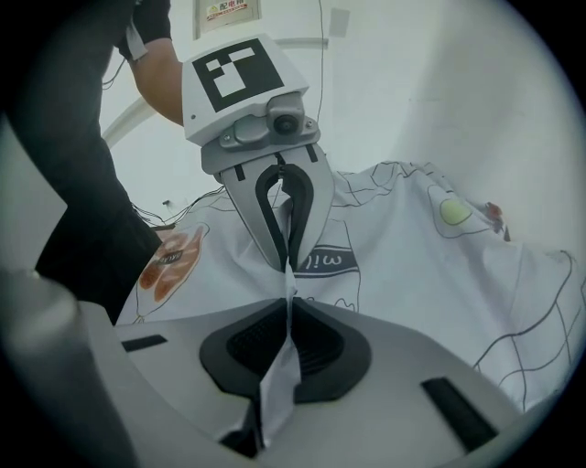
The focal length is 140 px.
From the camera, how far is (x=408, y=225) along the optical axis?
0.594 ft

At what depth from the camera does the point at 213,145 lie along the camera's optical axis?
0.10 metres

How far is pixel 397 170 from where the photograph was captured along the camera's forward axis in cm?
24.8

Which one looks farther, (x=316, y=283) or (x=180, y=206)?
(x=180, y=206)

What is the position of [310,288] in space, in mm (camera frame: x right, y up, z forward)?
(18, -59, 140)

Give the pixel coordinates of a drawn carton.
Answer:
(330,262)

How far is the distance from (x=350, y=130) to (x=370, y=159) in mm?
269

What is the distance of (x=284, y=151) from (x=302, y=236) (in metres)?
0.07

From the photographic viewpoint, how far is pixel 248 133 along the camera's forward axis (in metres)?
0.09

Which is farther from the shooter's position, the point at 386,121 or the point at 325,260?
the point at 386,121

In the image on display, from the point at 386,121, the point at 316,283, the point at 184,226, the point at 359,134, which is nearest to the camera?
the point at 316,283

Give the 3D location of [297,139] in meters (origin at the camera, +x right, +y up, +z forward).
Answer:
(0.002, 0.076, 0.100)

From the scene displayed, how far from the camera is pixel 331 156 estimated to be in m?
0.94

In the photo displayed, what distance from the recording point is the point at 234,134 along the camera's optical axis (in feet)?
0.28

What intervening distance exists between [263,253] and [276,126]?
0.326 ft

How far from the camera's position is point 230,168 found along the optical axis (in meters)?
0.10

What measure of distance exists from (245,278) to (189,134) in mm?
147

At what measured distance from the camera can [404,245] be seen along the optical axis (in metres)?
0.17
